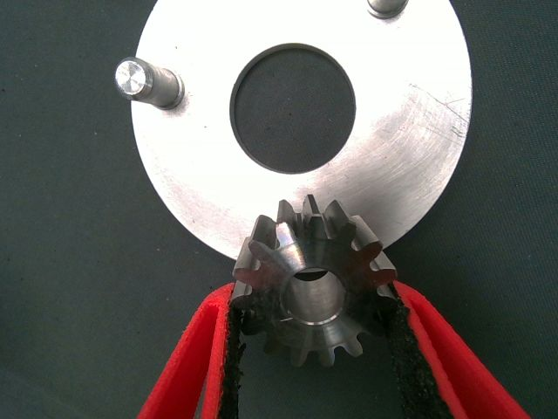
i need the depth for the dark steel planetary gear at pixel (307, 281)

0.098 m

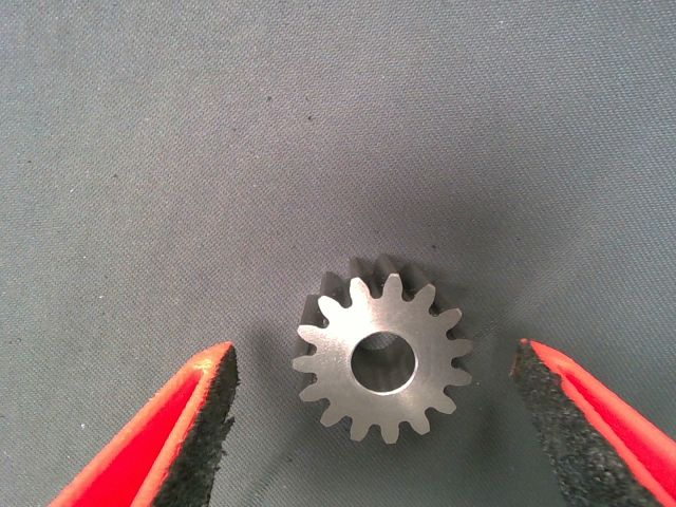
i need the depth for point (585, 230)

0.113 m

